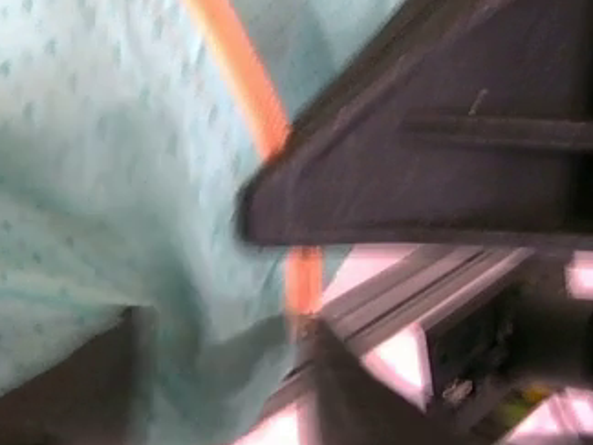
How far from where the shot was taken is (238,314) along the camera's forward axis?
148 mm

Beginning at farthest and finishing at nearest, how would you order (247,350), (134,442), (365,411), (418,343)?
(418,343) → (247,350) → (134,442) → (365,411)

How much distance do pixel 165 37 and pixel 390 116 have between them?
4.4cm

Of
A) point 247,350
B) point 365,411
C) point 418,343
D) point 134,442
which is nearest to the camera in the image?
point 365,411

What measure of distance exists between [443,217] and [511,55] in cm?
3.3

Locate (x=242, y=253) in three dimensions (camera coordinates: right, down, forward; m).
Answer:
(-0.011, 0.006, 0.141)

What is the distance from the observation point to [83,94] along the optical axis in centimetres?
13.7

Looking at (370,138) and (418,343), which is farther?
(418,343)

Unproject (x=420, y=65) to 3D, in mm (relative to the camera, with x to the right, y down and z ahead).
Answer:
(22, -29, 135)

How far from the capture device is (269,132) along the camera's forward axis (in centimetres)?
13.5

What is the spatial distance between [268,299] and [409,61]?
0.176ft

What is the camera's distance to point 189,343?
15.6cm

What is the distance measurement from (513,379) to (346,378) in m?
0.388

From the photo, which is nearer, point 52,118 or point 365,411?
point 365,411

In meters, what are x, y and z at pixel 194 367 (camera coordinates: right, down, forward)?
(-0.023, 0.032, 0.159)

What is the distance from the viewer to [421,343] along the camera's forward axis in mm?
394

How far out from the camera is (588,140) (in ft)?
0.475

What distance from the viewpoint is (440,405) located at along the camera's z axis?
40.3 cm

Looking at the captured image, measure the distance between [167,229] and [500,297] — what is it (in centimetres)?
35.1

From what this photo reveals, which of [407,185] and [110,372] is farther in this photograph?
[407,185]

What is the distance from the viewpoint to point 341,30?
0.325 m

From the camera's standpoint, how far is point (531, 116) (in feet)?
0.478

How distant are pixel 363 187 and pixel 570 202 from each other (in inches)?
1.85
